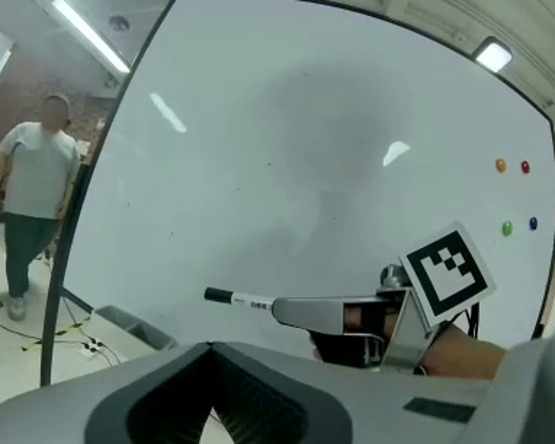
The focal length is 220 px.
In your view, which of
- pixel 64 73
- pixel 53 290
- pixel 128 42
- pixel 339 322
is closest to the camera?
pixel 339 322

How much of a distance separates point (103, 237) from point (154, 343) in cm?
25.6

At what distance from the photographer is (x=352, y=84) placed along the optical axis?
1.363ft

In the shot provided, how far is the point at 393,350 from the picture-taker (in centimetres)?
15.8

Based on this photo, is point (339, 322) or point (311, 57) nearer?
point (339, 322)

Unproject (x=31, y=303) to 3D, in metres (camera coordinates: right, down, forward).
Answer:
(-1.900, 0.666, 0.964)

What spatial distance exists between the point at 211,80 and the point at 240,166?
8.34 inches

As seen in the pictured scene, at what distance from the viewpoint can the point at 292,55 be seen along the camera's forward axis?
41.9 centimetres

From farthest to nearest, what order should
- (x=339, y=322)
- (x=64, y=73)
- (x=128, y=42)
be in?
(x=64, y=73) → (x=128, y=42) → (x=339, y=322)

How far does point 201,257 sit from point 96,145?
0.38 m

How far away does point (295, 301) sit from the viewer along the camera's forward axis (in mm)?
209

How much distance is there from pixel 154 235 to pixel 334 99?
17.48 inches

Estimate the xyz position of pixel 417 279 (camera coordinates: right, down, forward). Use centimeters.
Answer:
(10.6, 4.1, 15.8)

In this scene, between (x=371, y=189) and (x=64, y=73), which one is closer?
(x=371, y=189)

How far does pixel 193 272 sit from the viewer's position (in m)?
0.38

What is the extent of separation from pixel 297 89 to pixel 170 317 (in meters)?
0.52

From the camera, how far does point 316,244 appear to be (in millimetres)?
388

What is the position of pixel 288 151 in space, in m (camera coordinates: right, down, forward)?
(0.023, -0.128, 0.399)

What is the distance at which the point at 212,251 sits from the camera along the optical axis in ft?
1.25

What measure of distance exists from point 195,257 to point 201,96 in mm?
335

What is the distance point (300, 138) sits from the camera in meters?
0.40

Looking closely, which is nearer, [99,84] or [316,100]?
[316,100]

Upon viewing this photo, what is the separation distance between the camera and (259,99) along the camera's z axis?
1.337ft
